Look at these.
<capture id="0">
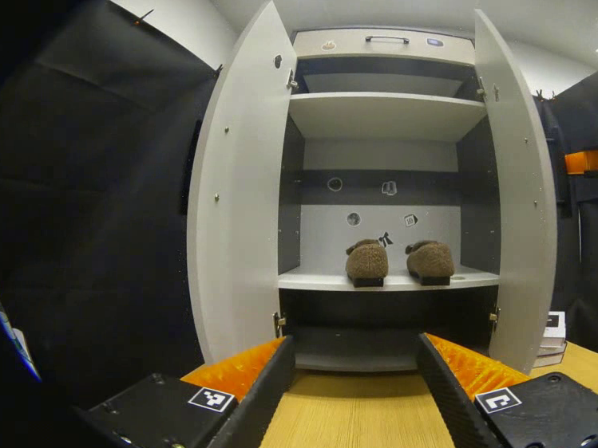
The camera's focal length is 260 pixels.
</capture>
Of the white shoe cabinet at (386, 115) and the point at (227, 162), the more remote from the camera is the white shoe cabinet at (386, 115).
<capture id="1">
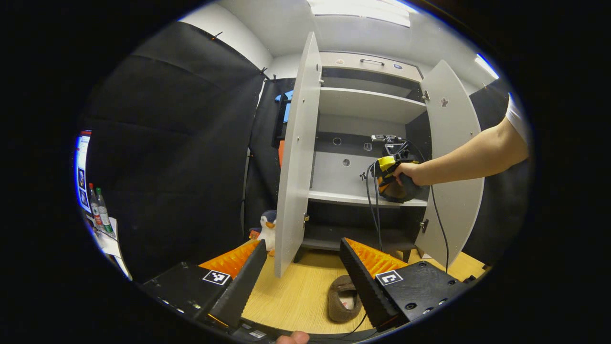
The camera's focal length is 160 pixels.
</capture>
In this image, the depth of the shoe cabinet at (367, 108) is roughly 62.6 cm.
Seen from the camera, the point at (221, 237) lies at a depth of 86.7 cm.
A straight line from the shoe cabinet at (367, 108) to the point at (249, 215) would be 113.4 cm long.
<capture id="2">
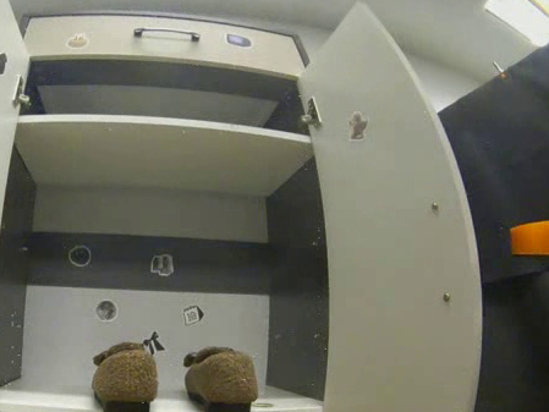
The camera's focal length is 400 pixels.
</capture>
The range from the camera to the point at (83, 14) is 64.4 cm.
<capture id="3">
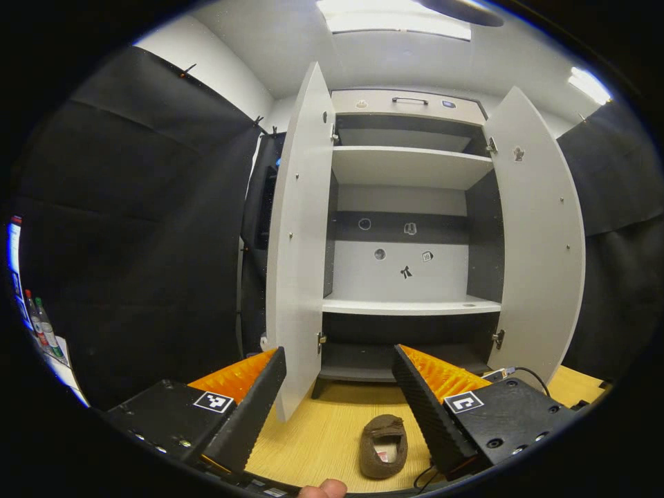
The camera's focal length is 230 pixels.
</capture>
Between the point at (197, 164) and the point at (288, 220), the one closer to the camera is the point at (288, 220).
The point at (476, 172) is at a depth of 55.0 cm.
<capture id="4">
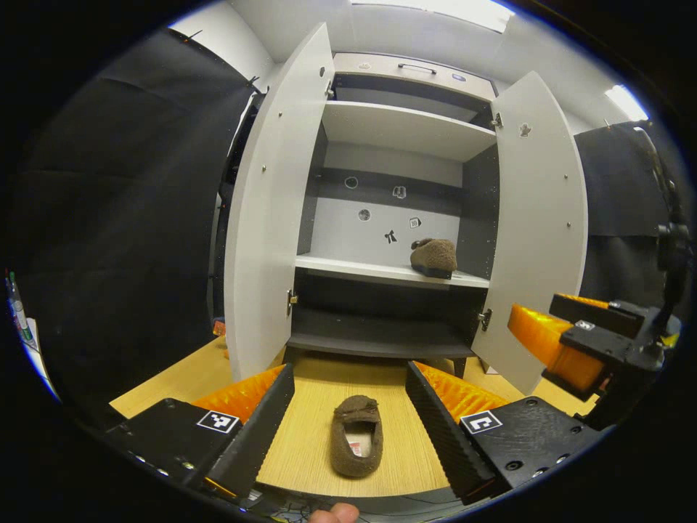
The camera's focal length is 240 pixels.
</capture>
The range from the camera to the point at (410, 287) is 72.6 cm.
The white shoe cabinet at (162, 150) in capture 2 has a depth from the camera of 65.7 cm.
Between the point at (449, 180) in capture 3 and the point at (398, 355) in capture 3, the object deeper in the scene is the point at (449, 180) in capture 3.
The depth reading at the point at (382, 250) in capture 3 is 77.3 cm.
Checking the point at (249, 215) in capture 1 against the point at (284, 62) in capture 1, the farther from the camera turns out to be the point at (284, 62) in capture 1.
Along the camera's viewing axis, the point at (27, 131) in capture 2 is 53.0 cm out.
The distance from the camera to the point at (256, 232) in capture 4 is 27.1 cm.
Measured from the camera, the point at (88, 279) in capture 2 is 66.7 cm away.
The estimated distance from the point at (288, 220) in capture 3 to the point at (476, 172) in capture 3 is 61.5 cm.
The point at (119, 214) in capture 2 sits 73.9 cm from the camera.
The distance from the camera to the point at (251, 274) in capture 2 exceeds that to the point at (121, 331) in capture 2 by 15.5 cm.
